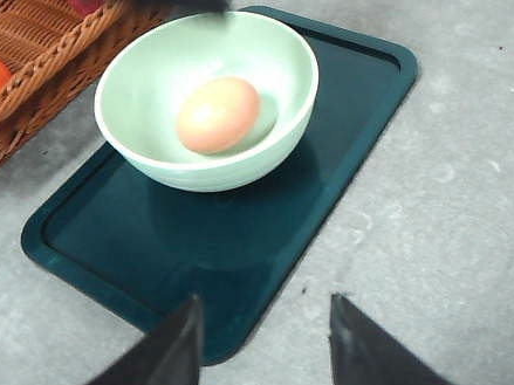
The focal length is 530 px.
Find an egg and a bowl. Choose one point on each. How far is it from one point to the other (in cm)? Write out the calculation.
Egg: at (219, 111), depth ≈ 33.7 cm
Bowl: at (151, 76), depth ≈ 35.1 cm
Difference across the image ≈ 5.2 cm
Depth difference = 35.1 − 33.7 = 1.4 cm
Straight-line distance = √(difference across the image² + depth difference²) = √(5.2² + 1.4²) = 5.4 cm
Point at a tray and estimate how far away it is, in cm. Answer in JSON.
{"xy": [141, 245], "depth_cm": 32.2}
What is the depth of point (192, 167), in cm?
27.6
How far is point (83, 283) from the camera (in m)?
0.31
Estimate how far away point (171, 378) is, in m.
0.09
